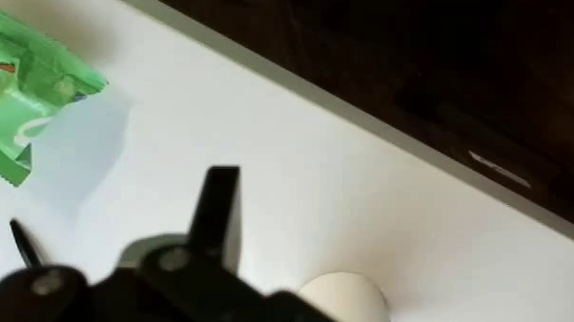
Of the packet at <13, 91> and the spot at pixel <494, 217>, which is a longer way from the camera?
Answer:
That's the spot at pixel <494, 217>.
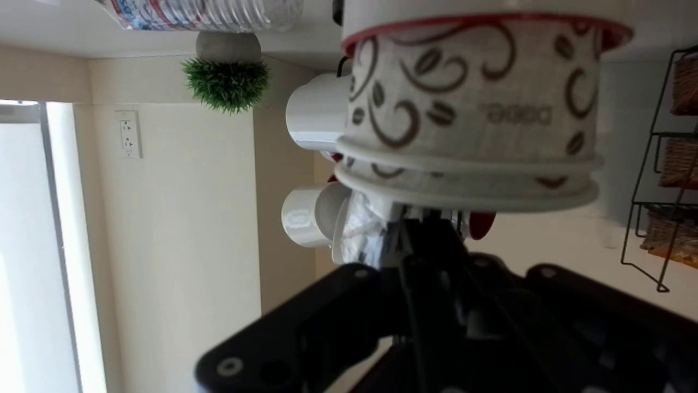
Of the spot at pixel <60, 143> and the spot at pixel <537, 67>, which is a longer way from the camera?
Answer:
That's the spot at pixel <60, 143>.
